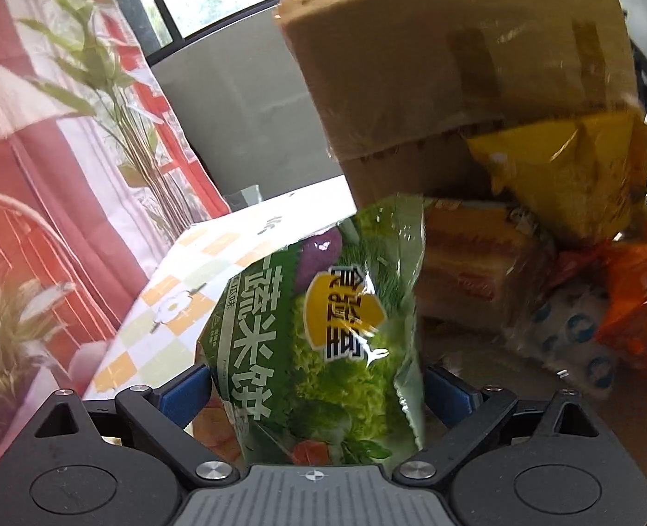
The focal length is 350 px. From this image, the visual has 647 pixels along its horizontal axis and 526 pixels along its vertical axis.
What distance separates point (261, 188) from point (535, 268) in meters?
1.479

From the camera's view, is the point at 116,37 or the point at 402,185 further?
the point at 116,37

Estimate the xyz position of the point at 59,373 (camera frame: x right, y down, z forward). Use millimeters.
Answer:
(-312, 125, 307)

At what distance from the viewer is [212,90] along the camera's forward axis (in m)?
1.294

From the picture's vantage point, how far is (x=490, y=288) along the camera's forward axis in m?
0.158

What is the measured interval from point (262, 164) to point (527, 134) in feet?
4.668

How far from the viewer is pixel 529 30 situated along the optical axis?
0.181 metres

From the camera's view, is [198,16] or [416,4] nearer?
[416,4]

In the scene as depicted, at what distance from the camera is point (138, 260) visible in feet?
1.709

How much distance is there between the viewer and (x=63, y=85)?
395mm

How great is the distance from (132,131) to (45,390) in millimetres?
502

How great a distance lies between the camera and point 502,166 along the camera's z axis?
7.27 inches

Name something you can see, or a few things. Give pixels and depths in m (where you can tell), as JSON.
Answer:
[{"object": "green vegetable rice-cracker bag", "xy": [322, 324]}, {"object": "orange bag", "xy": [646, 297]}, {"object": "blue-dotted white pack", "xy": [572, 335], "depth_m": 0.141}, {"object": "bread pack", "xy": [470, 256], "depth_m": 0.173}, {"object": "brown cardboard box", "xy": [456, 61], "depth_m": 0.210}]

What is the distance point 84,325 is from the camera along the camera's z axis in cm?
37.2

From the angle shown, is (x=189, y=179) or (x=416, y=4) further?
(x=189, y=179)

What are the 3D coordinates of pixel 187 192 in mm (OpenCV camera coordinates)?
(-299, -161, 721)

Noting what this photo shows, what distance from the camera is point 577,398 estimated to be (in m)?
0.075

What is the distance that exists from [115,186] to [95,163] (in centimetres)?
5.6
